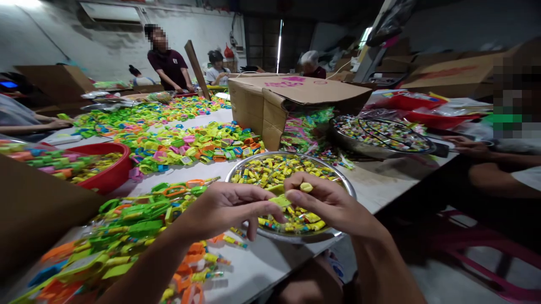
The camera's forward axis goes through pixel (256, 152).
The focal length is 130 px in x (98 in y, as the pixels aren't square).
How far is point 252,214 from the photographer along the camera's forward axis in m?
0.15

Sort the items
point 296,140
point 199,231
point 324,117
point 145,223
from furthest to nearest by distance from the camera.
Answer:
1. point 324,117
2. point 296,140
3. point 145,223
4. point 199,231

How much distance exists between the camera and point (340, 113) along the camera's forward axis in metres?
0.83

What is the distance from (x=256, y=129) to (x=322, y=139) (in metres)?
0.32

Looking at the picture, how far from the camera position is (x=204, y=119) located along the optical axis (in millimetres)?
1087

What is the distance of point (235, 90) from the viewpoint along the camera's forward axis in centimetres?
66.3

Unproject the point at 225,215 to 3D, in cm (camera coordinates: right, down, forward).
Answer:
(-3.5, 9.5, 14.9)

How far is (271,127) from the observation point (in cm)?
53.8

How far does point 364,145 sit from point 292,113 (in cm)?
36.6

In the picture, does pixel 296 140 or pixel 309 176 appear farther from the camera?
pixel 296 140

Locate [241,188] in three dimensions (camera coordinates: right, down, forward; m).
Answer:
(-0.018, 0.061, 0.166)

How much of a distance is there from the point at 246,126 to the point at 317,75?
1.64 m

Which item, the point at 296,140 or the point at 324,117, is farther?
the point at 324,117

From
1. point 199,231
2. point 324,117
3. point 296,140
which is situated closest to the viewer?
point 199,231

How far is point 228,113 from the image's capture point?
1.22m

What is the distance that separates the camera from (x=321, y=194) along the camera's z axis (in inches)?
6.83

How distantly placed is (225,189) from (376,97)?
1.29 metres

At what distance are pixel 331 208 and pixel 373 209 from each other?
0.37 m

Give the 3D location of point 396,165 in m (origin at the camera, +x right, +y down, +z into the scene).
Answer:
(0.575, 0.075, 0.539)

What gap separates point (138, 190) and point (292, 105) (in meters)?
0.80

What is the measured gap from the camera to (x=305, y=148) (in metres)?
0.60

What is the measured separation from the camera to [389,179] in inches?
18.68

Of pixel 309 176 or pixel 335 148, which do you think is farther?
pixel 335 148
